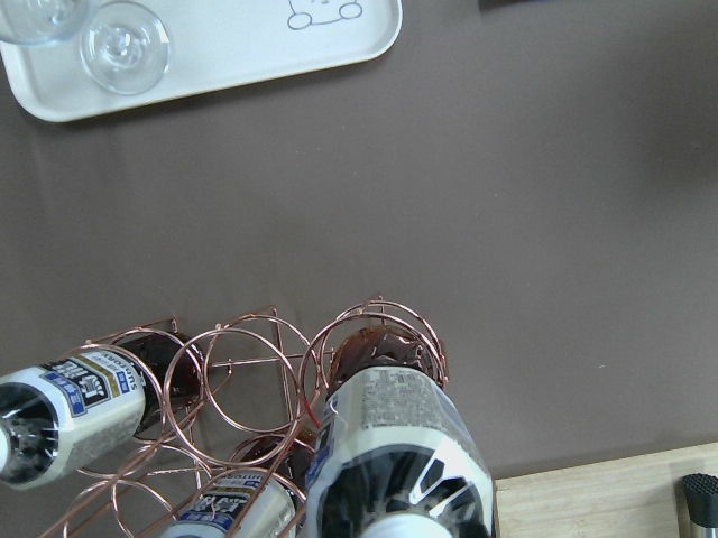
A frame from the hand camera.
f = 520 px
Q1. From where this photo was taken, how far away is the point at <564, 34>? Tell me briefly.
A1. Around 42.3 centimetres.

Q2. Tell me if the point at <202, 101> is beyond 20 centimetres from the camera.
A2. Yep

Q3. What distance separates the point at <487, 364> from the camera? Tell me briefly.
A3. About 45.5 centimetres.

Q4. Along the viewing direction, how far away is the point at <29, 113>? Answer in a sentence.
A4. It's roughly 40.9 centimetres from the lens.

Q5. Please tell me the depth of the point at <255, 76> as seen from the camera. Tell me briefly.
A5. 41.1 centimetres from the camera.

Q6. Depth reading at the point at <292, 107>? Tell me briefly.
A6. Roughly 42.0 centimetres.

